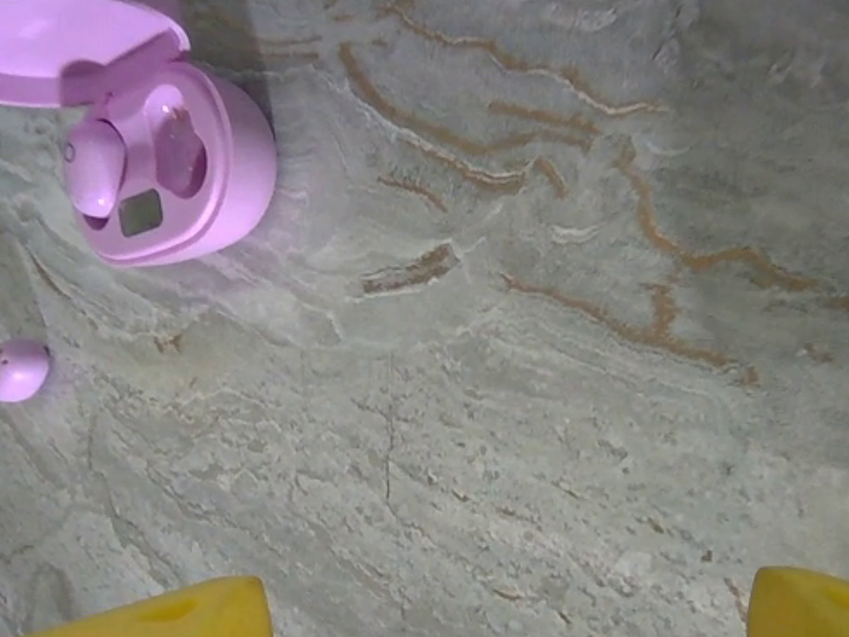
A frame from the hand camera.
Question: How far away is the loose earbud located at (7, 373) from the hand's fingertips?
A. 18.6 cm
B. 33.2 cm
Answer: A

Question: Give the distance from the end effector fingertips to the case located at (172, 158).
A. 11.8 cm
B. 24.9 cm
Answer: A

